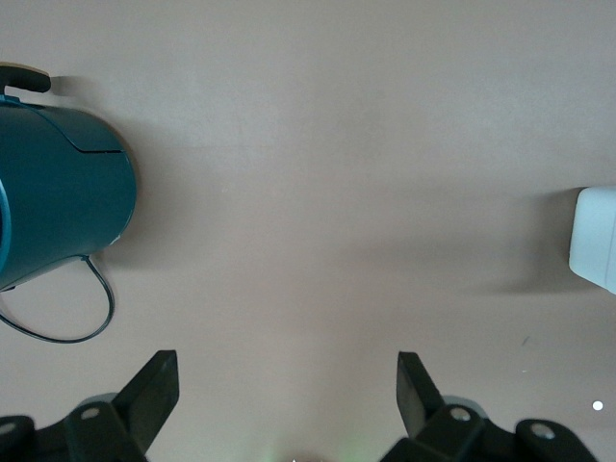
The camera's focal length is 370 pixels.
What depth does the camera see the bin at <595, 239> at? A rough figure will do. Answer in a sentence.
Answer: The bin at <595, 239> sits about 53 cm away.
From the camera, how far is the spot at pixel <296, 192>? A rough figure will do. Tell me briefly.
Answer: About 60 cm.
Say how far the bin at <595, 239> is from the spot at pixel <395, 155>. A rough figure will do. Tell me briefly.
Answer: Estimated: 31 cm.
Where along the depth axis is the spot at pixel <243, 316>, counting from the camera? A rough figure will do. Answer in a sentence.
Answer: The spot at pixel <243, 316> sits about 64 cm away.
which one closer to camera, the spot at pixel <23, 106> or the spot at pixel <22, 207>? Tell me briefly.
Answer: the spot at pixel <22, 207>
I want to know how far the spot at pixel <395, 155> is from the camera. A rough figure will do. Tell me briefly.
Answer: Looks like 58 cm.
